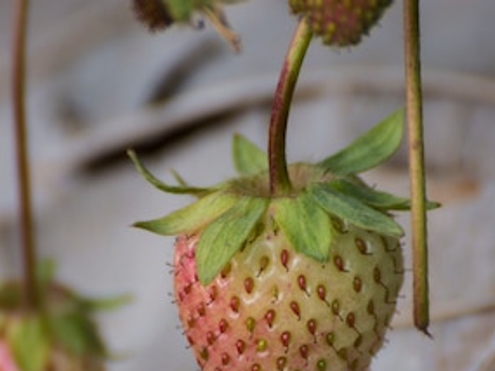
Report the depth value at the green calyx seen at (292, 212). 7.6 inches
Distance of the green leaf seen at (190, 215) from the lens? 7.9 inches
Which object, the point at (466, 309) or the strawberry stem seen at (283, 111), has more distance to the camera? The point at (466, 309)
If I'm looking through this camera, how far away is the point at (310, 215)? 7.6 inches
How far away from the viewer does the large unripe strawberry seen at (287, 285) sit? 7.7 inches
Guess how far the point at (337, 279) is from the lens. 7.7 inches
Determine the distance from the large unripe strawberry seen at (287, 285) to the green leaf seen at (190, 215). 0.5 inches
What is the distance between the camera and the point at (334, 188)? 7.7 inches
